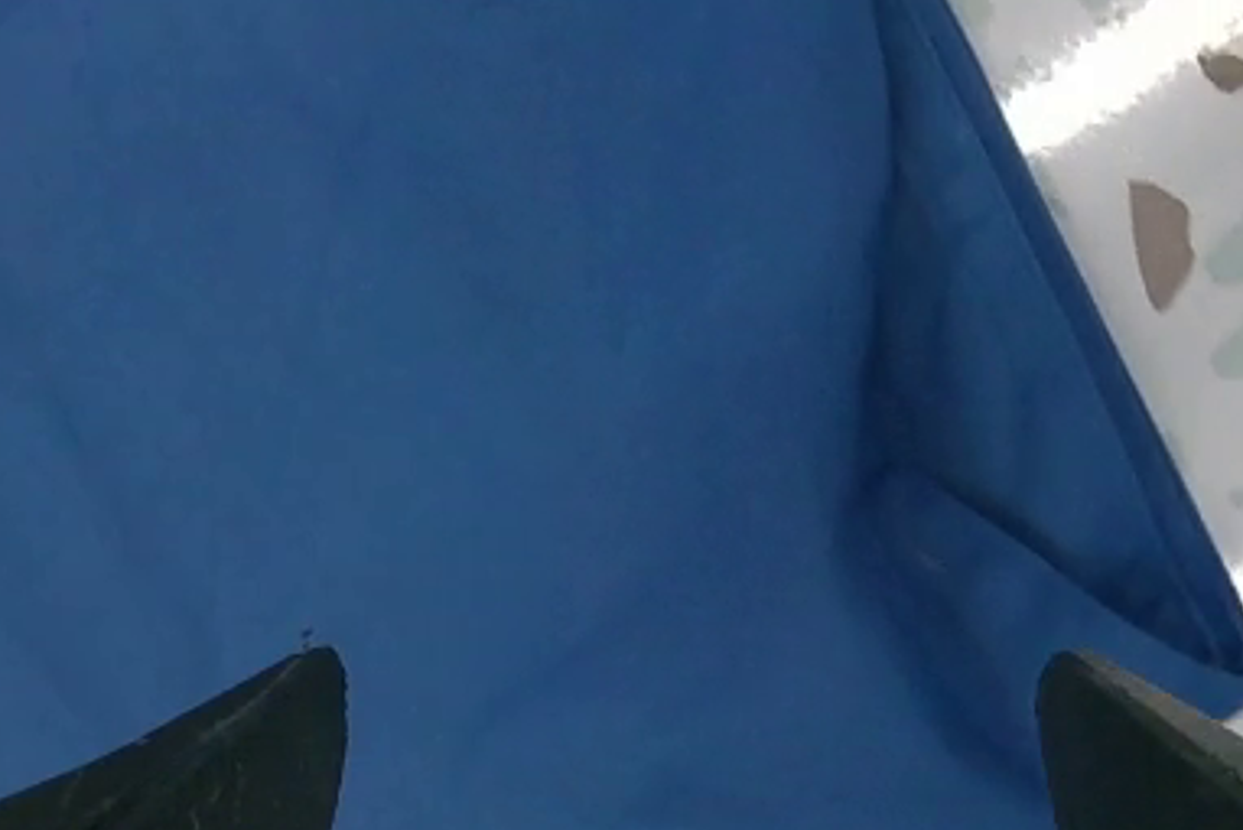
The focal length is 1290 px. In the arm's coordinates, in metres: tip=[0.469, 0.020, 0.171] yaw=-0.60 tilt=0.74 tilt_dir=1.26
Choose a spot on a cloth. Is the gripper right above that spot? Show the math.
Cloth: pixel (440, 219)
Where the gripper would land: (863, 496)
Offset right in the image ≈ -0.103 m
Offset up in the image ≈ 0.063 m
Image right, in the arm's axes = (cos(yaw), sin(yaw)) = (cos(-0.60), sin(-0.60)) = (0.825, -0.565)
Image up, in the arm's axes = (-sin(yaw), cos(yaw)) = (0.565, 0.825)
Move = offset right × image right + offset up × image up = -0.103 × (0.825, -0.565) + 0.063 × (0.565, 0.825) = (-0.049, 0.110) m
New position = tip + move = (0.469, 0.020) + (-0.049, 0.110) = (0.420, 0.130) m
Length of the move = √((-0.049)² + 0.110²) = 0.120 m
Lined up (within 0.02 m)? 0.120 ≥ 0.02, so no
